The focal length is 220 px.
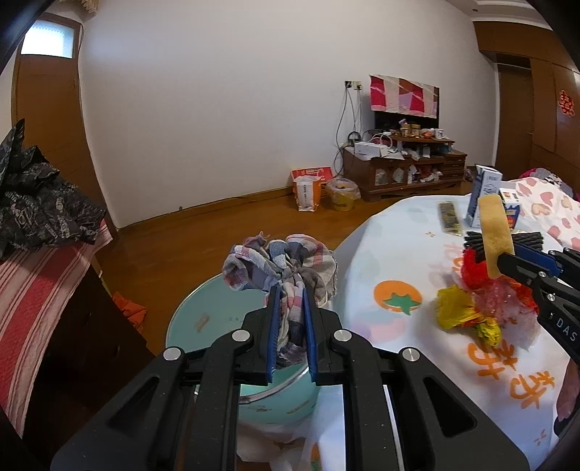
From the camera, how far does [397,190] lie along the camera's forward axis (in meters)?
1.819

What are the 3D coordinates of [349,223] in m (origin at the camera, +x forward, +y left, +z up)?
(1.574, -0.428, 0.107)

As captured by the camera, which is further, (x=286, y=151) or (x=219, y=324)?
(x=286, y=151)

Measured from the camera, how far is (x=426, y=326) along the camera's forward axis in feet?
0.664

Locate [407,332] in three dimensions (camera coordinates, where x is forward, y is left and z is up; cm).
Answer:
(20.2, -12.6, -10.1)

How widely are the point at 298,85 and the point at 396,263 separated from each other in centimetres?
187.2

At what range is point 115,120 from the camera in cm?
128.7

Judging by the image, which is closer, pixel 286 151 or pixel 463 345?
pixel 463 345

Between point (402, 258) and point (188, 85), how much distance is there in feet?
6.354

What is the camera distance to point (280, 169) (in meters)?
1.983

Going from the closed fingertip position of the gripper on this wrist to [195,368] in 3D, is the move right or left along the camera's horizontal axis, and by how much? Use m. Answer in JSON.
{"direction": "left", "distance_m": 0.033}

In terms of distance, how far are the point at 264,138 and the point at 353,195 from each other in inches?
35.39

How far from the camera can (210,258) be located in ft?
4.580

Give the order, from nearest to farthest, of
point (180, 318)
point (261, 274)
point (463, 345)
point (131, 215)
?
point (261, 274) < point (463, 345) < point (180, 318) < point (131, 215)

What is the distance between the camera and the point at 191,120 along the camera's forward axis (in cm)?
154.3

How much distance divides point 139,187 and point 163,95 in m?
0.867

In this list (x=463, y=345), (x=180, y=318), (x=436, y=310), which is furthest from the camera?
(x=180, y=318)

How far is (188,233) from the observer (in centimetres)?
167.7

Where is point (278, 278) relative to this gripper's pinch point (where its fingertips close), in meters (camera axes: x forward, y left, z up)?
(0.004, 0.007, 0.011)

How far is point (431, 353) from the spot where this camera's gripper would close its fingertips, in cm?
17.4

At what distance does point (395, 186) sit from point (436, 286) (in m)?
1.790

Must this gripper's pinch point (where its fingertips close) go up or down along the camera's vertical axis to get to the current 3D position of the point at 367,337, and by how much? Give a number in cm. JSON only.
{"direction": "down", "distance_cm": 7.0}

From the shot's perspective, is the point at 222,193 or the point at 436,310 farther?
the point at 222,193

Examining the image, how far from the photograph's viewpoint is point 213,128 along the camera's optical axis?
163.4 cm

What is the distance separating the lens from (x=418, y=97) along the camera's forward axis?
5.474ft

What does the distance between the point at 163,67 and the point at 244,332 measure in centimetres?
208.9

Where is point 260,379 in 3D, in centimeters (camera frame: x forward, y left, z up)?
(6.3, 1.0, -4.7)
